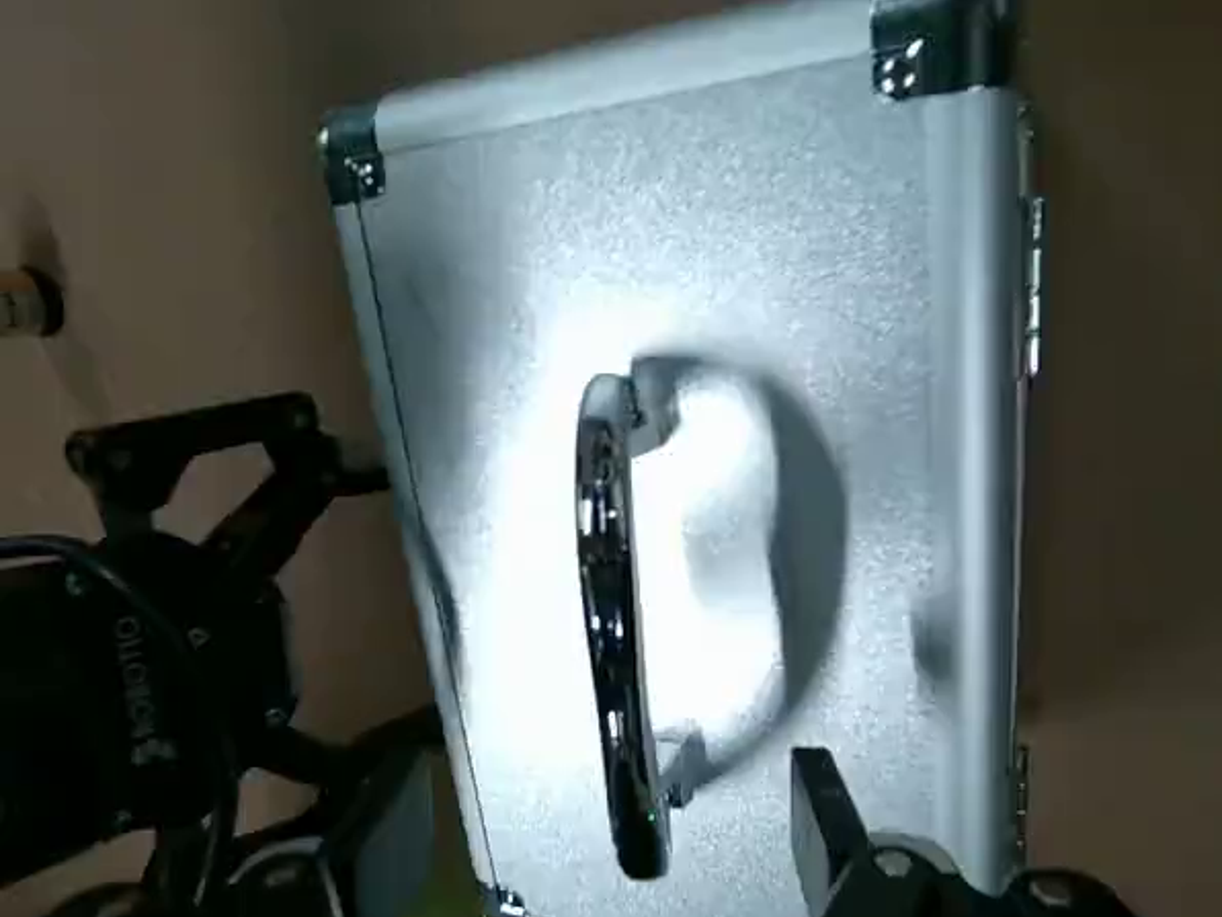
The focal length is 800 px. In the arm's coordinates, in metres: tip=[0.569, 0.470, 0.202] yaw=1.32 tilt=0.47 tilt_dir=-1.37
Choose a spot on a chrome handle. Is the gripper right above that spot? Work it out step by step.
Chrome handle: pixel (612, 634)
Where the gripper would land: (619, 764)
Offset right in the image ~ -0.001 m
Offset up in the image ~ 0.029 m
Image right, in the arm's axes = (cos(yaw), sin(yaw)) = (cos(1.32), sin(1.32)) = (0.248, 0.969)
Image up, in the arm's axes = (-sin(yaw), cos(yaw)) = (-0.969, 0.248)
Move = offset right * image right + offset up * image up = -0.001 * (0.248, 0.969) + 0.029 * (-0.969, 0.248) = (-0.028, 0.006) m
New position = tip + move = (0.569, 0.470) + (-0.028, 0.006) = (0.541, 0.476) m
Distance to move = sqrt((-0.028)**2 + 0.006**2) = 0.029 m
Lined up (within 0.02 m)? 0.029 >= 0.02, so no
